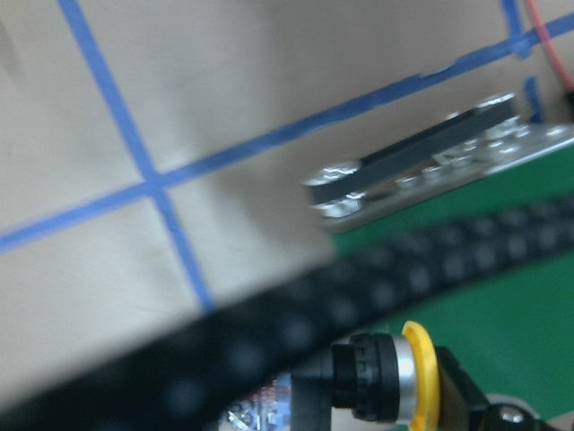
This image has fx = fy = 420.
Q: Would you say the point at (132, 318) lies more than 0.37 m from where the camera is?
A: No.
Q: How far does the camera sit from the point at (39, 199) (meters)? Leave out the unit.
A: 0.253
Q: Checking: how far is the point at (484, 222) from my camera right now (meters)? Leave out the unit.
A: 0.204
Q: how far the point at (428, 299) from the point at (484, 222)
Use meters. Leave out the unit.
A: 0.050
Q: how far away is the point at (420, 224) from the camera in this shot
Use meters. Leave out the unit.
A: 0.204
